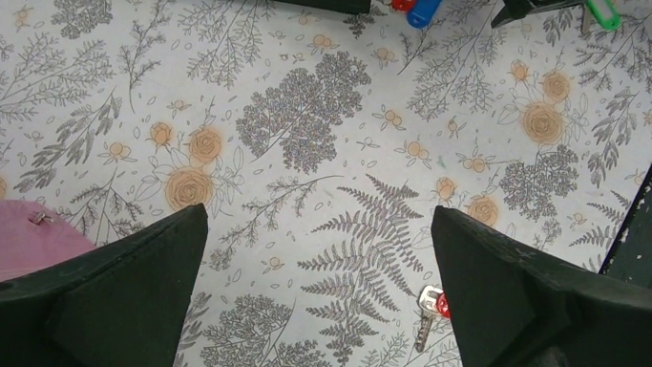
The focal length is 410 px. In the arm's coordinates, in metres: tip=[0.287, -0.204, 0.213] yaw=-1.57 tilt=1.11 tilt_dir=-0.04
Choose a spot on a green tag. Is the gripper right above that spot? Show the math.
Green tag: pixel (599, 4)
Going straight down, the gripper lands at: (301, 244)
Offset right in the image ≈ 0.299 m
Offset up in the image ≈ 0.239 m
Image right, in the arm's axes = (cos(yaw), sin(yaw)) = (cos(-1.57), sin(-1.57)) = (0.001, -1.000)
Image up, in the arm's axes = (-sin(yaw), cos(yaw)) = (1.000, 0.001)
Move = offset right · image right + offset up · image up = 0.299 · (0.001, -1.000) + 0.239 · (1.000, 0.001) = (0.239, -0.299) m
New position = tip + move = (0.287, -0.204) + (0.239, -0.299) = (0.526, -0.503) m
Length of the move = √(0.239² + (-0.299)²) = 0.383 m
Lined up (within 0.02 m)? 0.383 ≥ 0.02, so no
